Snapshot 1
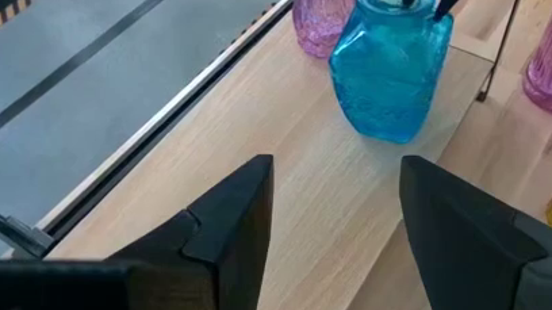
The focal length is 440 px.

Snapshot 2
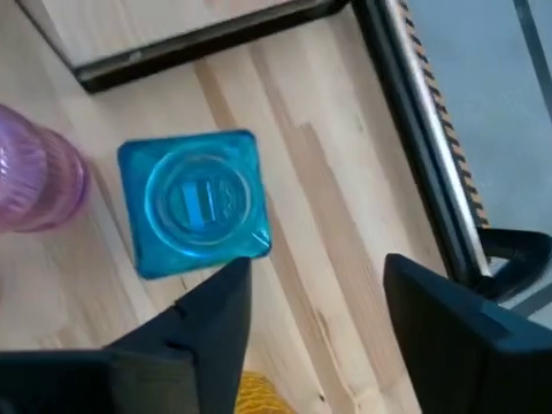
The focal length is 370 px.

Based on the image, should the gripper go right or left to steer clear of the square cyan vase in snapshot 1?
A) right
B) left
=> B)
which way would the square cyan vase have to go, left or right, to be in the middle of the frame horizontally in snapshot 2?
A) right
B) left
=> A)
